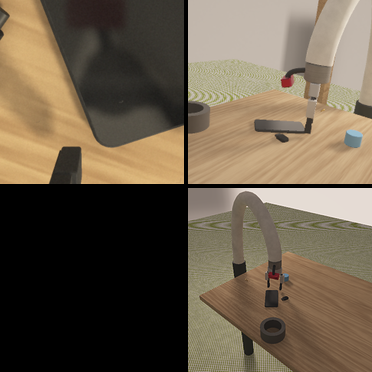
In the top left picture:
So how far away from us is the phone at (128, 22) in this picture (centimetres)?
Approximately 11.7 centimeters.
Looking at this photo, what's the depth of the spot at pixel (51, 58) (centimetres)?
Approximately 13.0 centimeters.
Please compute the straight-line distance between the spot at pixel (154, 149) and the phone at (128, 22). I need it in centimetres.
Approximately 7.0 centimeters.
